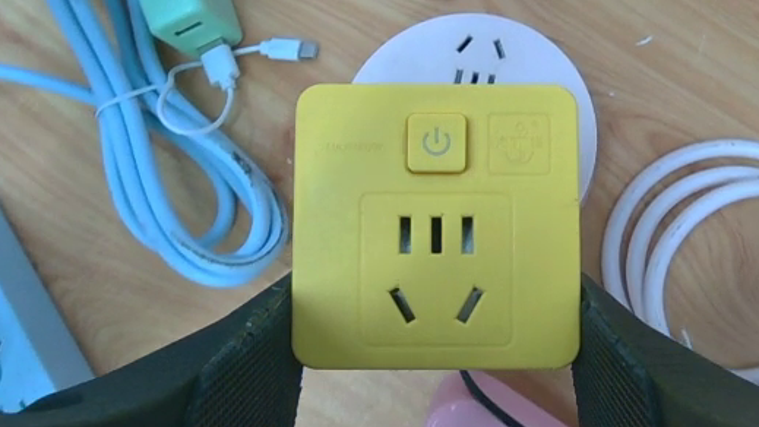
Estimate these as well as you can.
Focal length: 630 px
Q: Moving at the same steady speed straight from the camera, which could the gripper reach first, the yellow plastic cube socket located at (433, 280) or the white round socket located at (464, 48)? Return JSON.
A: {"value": "the yellow plastic cube socket"}
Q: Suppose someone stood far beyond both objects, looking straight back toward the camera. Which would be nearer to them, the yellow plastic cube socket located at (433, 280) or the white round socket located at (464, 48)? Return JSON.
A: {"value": "the white round socket"}
